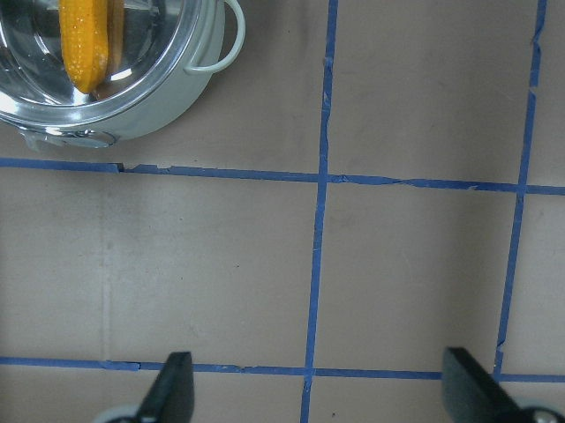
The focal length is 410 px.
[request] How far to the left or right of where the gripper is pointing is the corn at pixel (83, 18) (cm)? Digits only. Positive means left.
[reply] 19.1
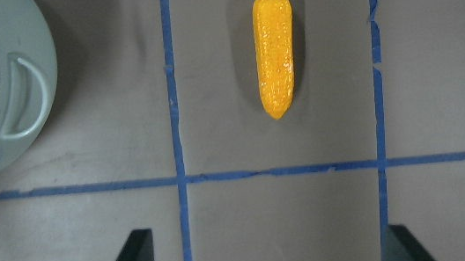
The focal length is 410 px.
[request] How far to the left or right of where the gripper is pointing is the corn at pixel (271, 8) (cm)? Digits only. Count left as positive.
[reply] -2.5
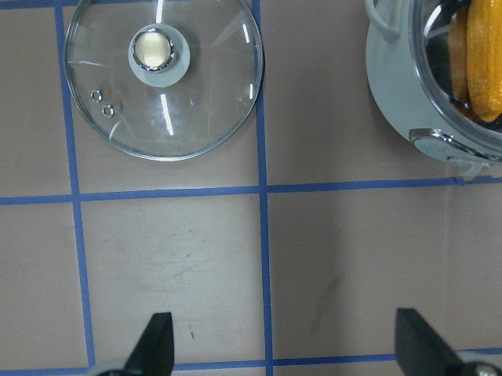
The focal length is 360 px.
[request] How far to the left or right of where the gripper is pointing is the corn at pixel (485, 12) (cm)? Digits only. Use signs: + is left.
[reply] -22.4
